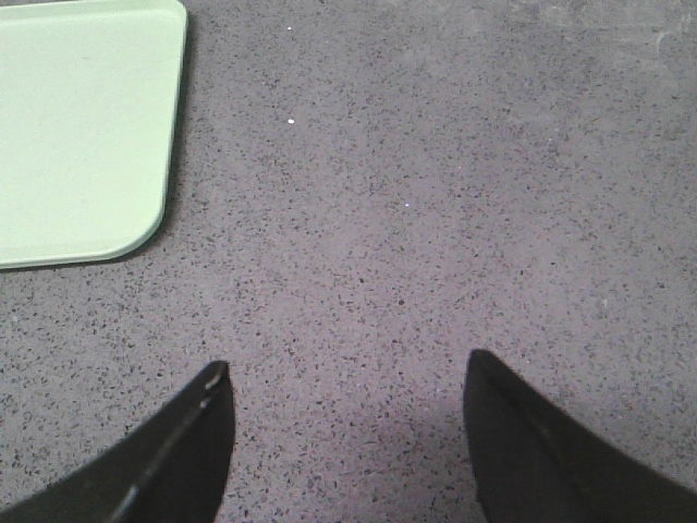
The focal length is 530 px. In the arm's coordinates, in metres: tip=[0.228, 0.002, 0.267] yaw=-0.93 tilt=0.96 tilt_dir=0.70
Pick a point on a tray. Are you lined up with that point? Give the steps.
Tray: at (90, 68)
Going straight down, the gripper lands at: (391, 513)
Offset right in the image ~ -0.215 m
Offset up in the image ~ 0.322 m
Image right, in the arm's axes = (cos(yaw), sin(yaw)) = (cos(-0.93), sin(-0.93)) = (0.598, -0.802)
Image up, in the arm's axes = (-sin(yaw), cos(yaw)) = (0.802, 0.598)
Move = offset right * image right + offset up * image up = -0.215 * (0.598, -0.802) + 0.322 * (0.802, 0.598) = (0.130, 0.365) m
Target = tip + move = (0.228, 0.002) + (0.130, 0.365) = (0.358, 0.367) m
Distance to move = sqrt(0.130**2 + 0.365**2) = 0.387 m
Lined up (within 0.02 m)? 0.387 >= 0.02, so no
